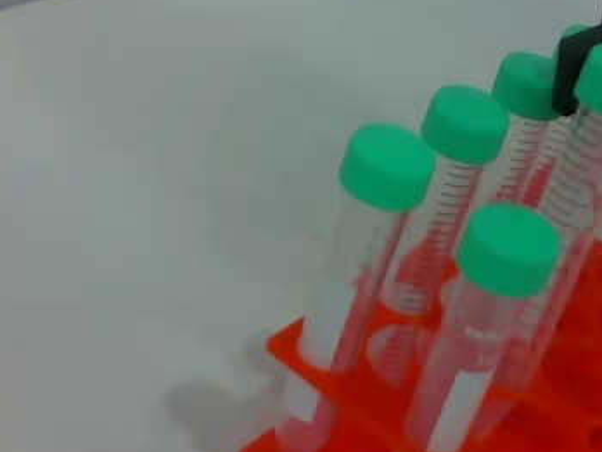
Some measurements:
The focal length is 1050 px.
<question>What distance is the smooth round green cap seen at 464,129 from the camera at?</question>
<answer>Close to 25.1 centimeters.</answer>
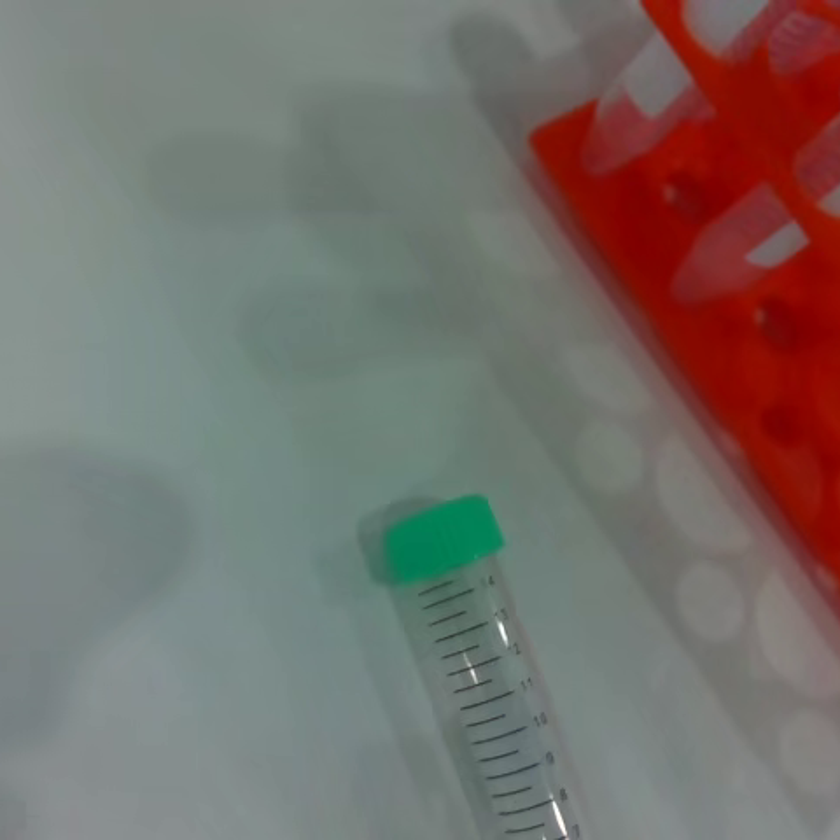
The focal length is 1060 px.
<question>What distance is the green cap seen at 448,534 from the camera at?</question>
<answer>Close to 18.2 centimeters.</answer>
